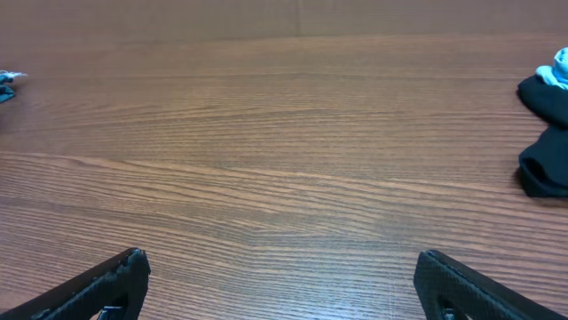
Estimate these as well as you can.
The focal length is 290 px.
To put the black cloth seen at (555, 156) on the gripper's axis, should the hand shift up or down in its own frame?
down
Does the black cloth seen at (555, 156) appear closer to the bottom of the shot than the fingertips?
no
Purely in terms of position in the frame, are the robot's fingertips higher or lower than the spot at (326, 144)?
lower
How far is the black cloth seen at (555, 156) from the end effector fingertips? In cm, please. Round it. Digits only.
31
